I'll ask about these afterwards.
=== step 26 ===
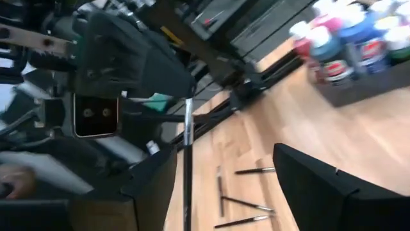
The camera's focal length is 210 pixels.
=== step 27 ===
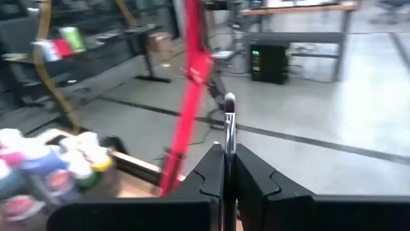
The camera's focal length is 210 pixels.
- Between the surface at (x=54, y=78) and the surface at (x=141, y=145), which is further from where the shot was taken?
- The surface at (x=54, y=78).
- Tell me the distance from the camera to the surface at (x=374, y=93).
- Roughly 215.0cm.
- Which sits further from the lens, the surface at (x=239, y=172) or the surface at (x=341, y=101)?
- The surface at (x=341, y=101).
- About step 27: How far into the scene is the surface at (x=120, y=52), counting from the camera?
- Roughly 394.3cm.
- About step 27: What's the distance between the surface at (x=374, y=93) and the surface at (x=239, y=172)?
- Roughly 272.9cm.
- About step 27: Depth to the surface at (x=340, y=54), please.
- Roughly 242.6cm.
